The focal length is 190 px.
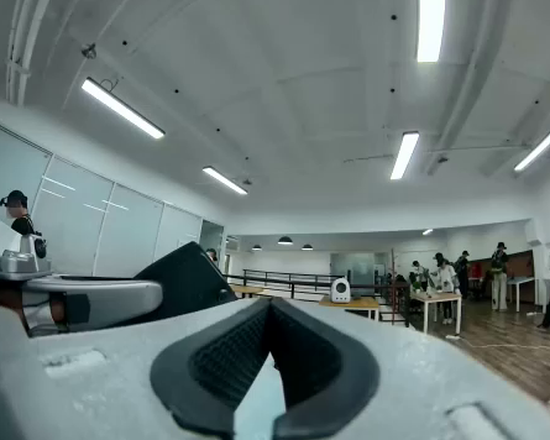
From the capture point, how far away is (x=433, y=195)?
3413 mm

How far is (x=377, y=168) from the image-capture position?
3829mm

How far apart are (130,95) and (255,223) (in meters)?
3.914

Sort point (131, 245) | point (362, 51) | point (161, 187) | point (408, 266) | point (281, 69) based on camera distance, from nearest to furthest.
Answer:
point (362, 51) < point (281, 69) < point (131, 245) < point (161, 187) < point (408, 266)

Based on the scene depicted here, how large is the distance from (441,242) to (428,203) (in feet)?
11.057

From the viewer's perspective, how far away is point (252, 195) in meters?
5.230

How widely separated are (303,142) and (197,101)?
206.1 cm

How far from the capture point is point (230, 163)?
4090 millimetres

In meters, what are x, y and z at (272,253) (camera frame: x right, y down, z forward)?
(-0.082, 1.157, 6.282)

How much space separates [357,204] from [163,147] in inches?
173.23

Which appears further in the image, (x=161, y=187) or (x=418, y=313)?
(x=418, y=313)

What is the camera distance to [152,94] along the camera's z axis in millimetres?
2226

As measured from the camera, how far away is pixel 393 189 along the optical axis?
381.7cm

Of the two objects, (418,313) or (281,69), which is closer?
(281,69)

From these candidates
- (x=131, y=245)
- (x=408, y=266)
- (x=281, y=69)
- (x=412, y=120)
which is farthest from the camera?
(x=408, y=266)

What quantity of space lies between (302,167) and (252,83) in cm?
226.0

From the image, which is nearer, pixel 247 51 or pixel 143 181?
pixel 247 51

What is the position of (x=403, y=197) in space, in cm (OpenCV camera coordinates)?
(289.2, -47.6, 369.2)

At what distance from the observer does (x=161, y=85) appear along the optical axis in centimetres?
214.3

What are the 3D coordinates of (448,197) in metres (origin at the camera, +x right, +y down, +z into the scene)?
(3.859, -0.440, 3.258)

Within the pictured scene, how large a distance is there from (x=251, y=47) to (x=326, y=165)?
283.5cm

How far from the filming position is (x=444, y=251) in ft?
17.185

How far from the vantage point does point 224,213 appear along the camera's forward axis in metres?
5.060
